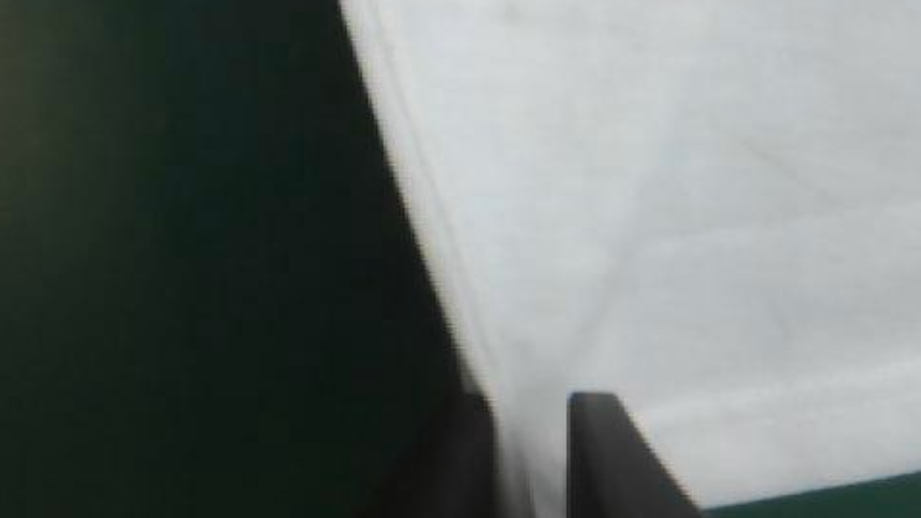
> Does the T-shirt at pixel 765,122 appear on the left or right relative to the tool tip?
right
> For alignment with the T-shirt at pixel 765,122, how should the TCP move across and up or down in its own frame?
right by 3.8 cm and up by 3.0 cm
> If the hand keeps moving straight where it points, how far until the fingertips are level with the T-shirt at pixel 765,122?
roughly 5.0 cm
